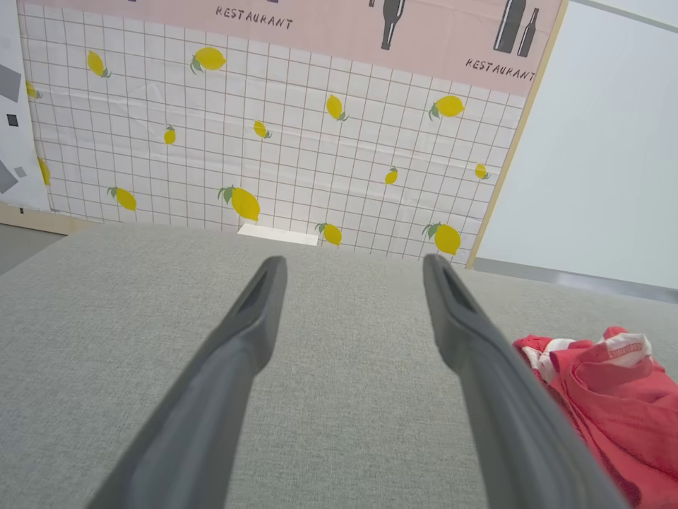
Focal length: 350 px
shallower of the garment seen at (638,417) and the spot at pixel (650,20): the garment seen at (638,417)
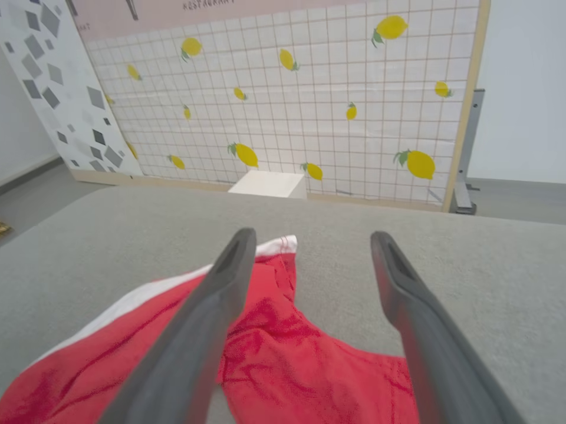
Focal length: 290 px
shallower of the red cloth seen at (291,365) and the lemon-patterned panel seen at (291,106): the red cloth
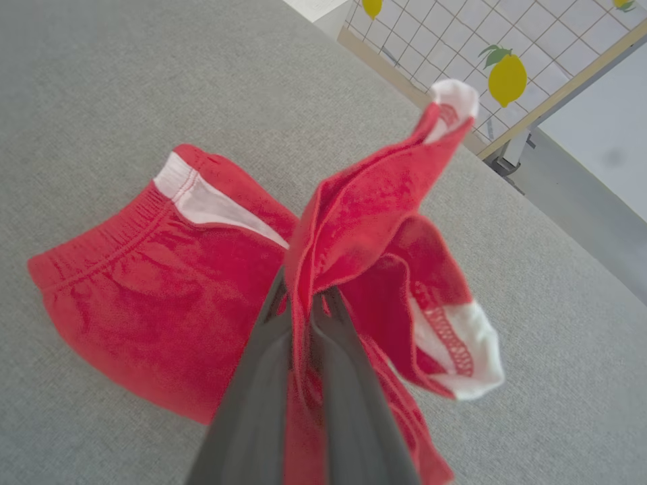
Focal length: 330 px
shallower of the spot at pixel (7,380) and the spot at pixel (358,144): the spot at pixel (7,380)
